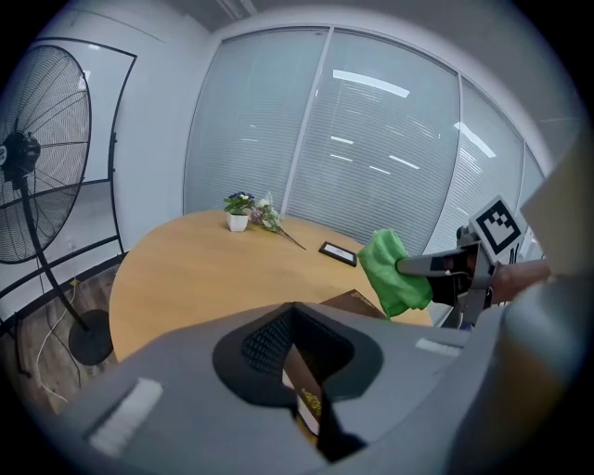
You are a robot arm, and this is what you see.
Is it the case that the spot at (216, 173) is closer to the camera than the spot at (361, 288)? Return a boolean. -> false
camera-to-spot at (354, 233) minus camera-to-spot at (378, 272), in cm? -> 70.9 cm
Of the two, the spot at (354, 295) and the spot at (272, 270), which is closest to the camera? -> the spot at (354, 295)
Let me know the depth of the spot at (370, 215). Give it in cm. -> 85.8 cm
From the spot at (272, 270), how far is the spot at (361, 288), in cm? -> 26.3 cm
